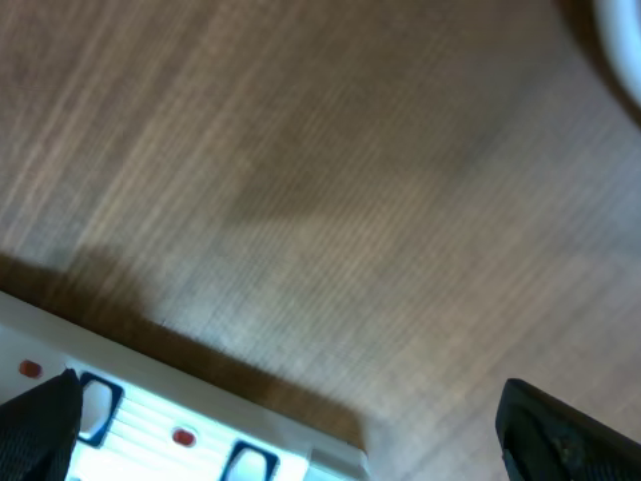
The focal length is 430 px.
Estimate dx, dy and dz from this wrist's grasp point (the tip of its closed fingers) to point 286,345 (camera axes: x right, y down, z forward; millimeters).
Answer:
(-5, 2, 56)

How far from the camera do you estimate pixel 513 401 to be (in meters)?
0.09

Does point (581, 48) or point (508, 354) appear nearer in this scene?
point (581, 48)

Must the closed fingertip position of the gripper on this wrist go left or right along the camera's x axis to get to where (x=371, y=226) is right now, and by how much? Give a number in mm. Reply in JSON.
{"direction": "right", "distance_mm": 23}

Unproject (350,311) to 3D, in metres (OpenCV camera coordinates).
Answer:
(0.010, 0.024, 0.147)

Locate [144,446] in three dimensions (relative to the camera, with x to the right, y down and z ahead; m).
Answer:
(-0.057, 0.067, 0.136)

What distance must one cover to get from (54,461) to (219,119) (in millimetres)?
101

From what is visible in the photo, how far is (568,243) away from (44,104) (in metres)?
0.17

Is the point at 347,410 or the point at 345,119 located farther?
the point at 347,410

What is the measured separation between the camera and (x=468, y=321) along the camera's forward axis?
0.15 metres

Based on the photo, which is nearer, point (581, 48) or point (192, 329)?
point (581, 48)

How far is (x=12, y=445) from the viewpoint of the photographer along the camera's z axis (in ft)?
0.23

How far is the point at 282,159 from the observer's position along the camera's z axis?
13.8cm

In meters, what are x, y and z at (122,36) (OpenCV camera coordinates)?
(-0.063, -0.065, 0.132)

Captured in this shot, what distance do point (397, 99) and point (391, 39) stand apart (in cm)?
1.7

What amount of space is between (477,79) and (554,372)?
9.8 centimetres

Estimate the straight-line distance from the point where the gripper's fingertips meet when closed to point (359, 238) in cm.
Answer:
6.2

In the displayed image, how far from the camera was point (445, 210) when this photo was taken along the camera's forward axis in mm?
139

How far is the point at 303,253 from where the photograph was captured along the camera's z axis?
14.4 cm

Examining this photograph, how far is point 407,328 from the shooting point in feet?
0.48

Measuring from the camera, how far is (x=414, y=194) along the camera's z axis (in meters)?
0.14

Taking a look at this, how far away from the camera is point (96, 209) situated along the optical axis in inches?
5.66

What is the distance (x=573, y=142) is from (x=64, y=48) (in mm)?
161

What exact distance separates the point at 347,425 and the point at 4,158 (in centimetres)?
15.3

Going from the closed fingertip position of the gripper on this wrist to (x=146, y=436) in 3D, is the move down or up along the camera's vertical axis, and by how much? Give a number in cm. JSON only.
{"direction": "down", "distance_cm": 2.9}
